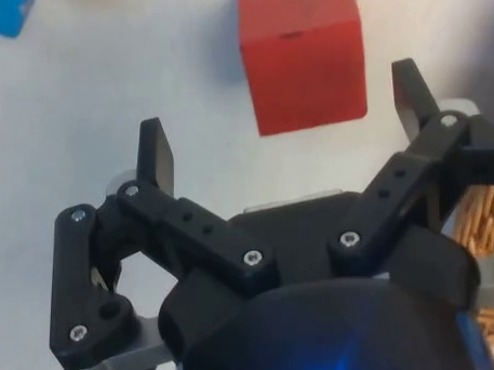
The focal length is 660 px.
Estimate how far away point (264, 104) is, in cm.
28.6
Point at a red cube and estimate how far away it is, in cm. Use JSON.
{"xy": [299, 22], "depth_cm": 26.8}
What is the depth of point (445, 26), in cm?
31.3
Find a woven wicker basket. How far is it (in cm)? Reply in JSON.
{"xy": [484, 210], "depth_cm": 30.8}
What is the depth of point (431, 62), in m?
0.326
